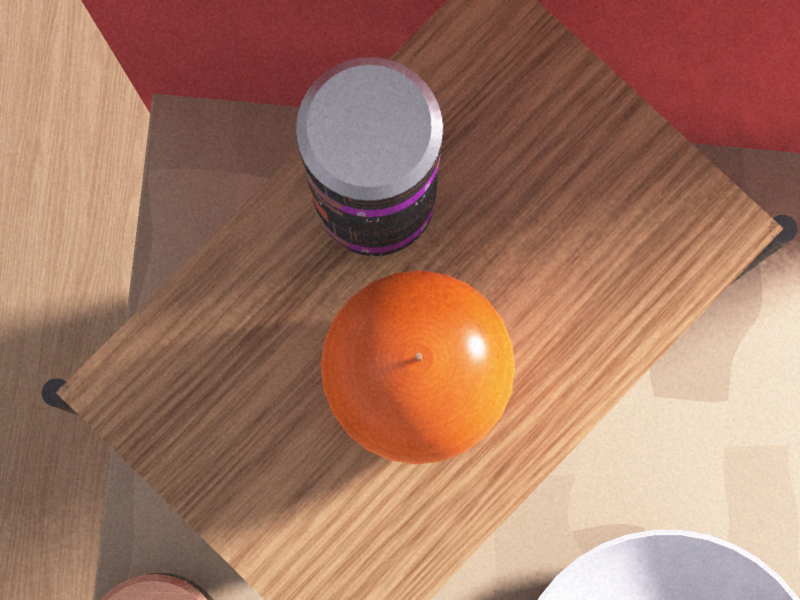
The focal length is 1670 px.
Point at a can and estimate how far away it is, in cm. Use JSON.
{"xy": [371, 154], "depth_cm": 59.8}
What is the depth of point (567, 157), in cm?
73.4
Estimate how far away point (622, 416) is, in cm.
106.4
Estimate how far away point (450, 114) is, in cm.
73.7
